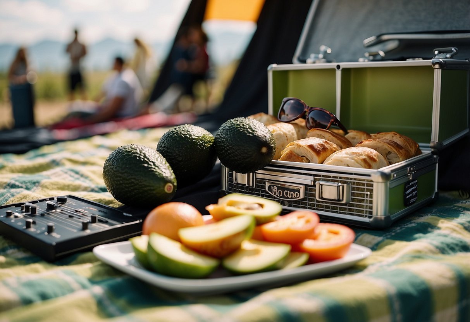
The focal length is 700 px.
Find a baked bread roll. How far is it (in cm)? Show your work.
Location: (357, 158)
Edge pixels: (327, 157), (386, 159)
Size in the image = √((386 - 327)² + (159 - 157)²) = 59 px
Real size ≈ 9.0 cm
Depth = focal length · real size / size in the image = 700 · 9.0 / 59 = 106.8 cm
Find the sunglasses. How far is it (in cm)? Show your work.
Location: (312, 115)
Edge pixels: (281, 106), (346, 130)
Size in the image = √((346 - 281)² + (130 - 106)²) = 69 px
Real size ≈ 13.1 cm
Depth = focal length · real size / size in the image = 700 · 13.1 / 69 = 132.9 cm
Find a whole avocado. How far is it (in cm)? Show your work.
Location: (138, 176)
Edge pixels: (105, 161), (174, 193)
Size in the image = √((174 - 105)² + (193 - 161)²) = 76 px
Real size ≈ 11.6 cm
Depth = focal length · real size / size in the image = 700 · 11.6 / 76 = 106.8 cm
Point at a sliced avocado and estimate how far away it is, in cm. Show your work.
Location: (218, 236)
Edge pixels: (182, 242), (254, 227)
Size in the image = √((254 - 182)² + (242 - 227)²) = 74 px
Real size ≈ 8.8 cm
Depth = focal length · real size / size in the image = 700 · 8.8 / 74 = 83.2 cm
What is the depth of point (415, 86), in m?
1.377
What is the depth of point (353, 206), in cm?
105.3
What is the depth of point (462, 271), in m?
0.871
